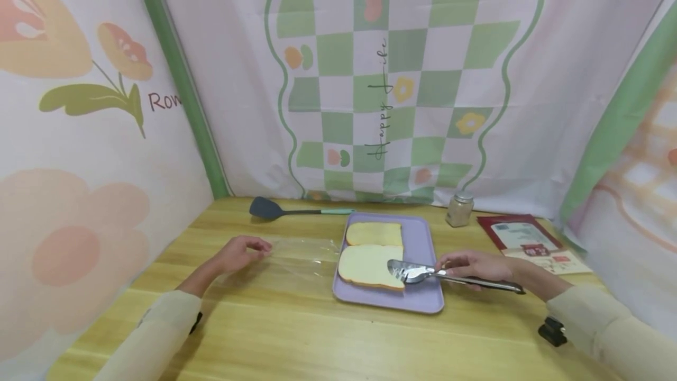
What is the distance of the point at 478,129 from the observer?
1.986 feet

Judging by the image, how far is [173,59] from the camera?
0.61 metres

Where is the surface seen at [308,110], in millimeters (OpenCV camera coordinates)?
(-44, -223, 630)

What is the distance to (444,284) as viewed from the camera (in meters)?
0.53

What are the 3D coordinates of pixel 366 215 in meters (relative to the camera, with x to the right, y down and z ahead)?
(0.118, 0.080, 0.734)

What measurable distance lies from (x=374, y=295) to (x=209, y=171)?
63.8 cm

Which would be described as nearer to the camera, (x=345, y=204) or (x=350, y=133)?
(x=350, y=133)

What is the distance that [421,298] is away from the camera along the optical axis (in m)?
0.50

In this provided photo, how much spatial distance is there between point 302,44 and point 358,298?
1.984ft

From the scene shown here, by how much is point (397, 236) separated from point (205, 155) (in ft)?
2.03

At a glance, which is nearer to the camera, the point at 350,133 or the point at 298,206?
the point at 350,133

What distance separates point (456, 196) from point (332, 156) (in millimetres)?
339

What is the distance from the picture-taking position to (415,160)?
0.70 metres

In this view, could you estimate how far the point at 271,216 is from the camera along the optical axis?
775 mm

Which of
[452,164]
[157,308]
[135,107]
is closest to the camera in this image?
[157,308]

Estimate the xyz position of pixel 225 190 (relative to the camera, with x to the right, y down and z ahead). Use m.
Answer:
(-0.345, 0.001, 0.869)

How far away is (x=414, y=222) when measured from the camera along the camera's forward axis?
0.70 metres

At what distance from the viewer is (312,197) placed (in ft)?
2.77

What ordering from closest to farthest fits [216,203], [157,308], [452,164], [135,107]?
1. [157,308]
2. [135,107]
3. [452,164]
4. [216,203]

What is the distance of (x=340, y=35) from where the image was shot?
51.9 cm

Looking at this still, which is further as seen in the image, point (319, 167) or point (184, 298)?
point (319, 167)

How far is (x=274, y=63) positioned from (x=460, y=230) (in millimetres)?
653

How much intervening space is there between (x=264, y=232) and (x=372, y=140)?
406 millimetres
